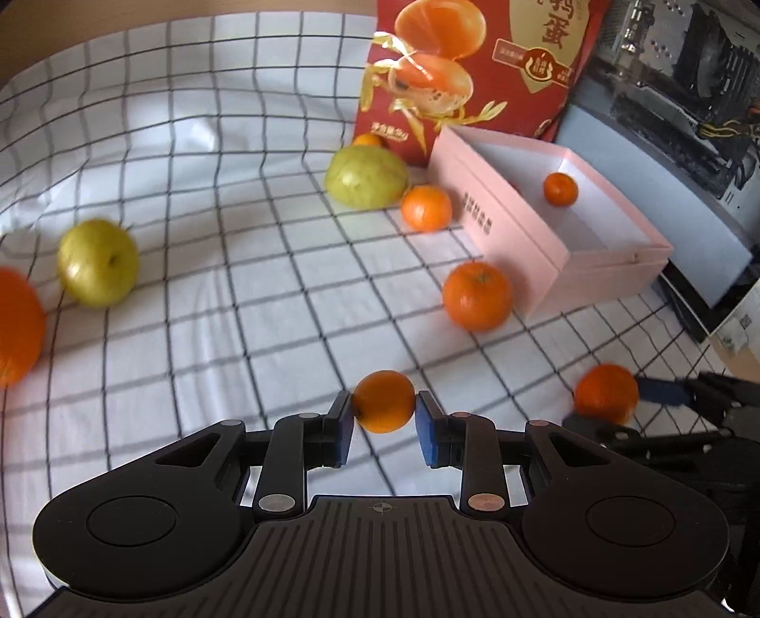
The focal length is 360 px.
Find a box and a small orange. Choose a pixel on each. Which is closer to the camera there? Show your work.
Box: pixel (494, 183), depth ≈ 26.0 cm
Small orange: pixel (384, 398), depth ≈ 14.0 cm
Compare the depths: 14.0 < 26.0
Closer: small orange
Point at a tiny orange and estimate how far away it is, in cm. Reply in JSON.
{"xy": [560, 189], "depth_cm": 37.1}
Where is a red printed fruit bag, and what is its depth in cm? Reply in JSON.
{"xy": [499, 65], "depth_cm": 28.3}
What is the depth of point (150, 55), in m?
0.230
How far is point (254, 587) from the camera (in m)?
0.038
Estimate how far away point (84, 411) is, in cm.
14.7
